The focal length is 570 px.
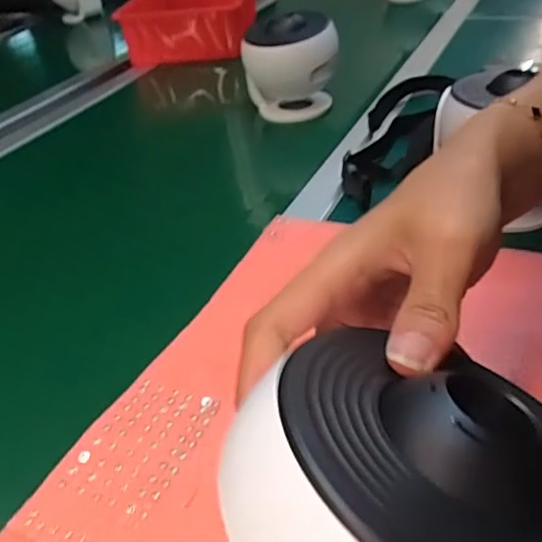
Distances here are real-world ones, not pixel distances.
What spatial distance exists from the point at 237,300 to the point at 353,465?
30.2cm

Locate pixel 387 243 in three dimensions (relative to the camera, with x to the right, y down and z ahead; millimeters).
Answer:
(41, -10, 200)

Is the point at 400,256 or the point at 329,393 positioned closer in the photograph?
the point at 329,393

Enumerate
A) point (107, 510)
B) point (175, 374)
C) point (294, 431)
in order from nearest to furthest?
point (294, 431)
point (107, 510)
point (175, 374)

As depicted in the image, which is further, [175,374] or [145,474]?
[175,374]

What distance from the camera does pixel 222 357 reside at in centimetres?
38.5

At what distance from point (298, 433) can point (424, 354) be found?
0.055 metres

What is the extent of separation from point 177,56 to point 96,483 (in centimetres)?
76.1

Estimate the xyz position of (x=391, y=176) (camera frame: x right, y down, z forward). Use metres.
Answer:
(0.116, -0.091, 0.540)

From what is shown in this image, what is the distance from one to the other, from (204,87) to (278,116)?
0.880 feet

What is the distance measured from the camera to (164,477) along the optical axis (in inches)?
12.30

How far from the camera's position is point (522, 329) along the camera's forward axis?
1.191 feet

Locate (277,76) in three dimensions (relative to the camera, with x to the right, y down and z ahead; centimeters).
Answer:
(0.9, -23.8, 68.6)

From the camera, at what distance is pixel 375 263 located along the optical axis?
20.0 cm

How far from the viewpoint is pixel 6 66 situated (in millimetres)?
1295

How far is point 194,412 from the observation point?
0.345 metres

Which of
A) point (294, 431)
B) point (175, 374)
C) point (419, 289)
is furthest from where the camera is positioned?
point (175, 374)

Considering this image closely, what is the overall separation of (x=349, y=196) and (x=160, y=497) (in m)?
0.322

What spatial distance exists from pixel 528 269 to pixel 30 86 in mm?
1292

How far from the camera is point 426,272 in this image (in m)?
0.184

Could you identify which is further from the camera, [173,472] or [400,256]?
[173,472]

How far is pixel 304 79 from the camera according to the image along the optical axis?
0.675 metres

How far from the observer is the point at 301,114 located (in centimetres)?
71.3
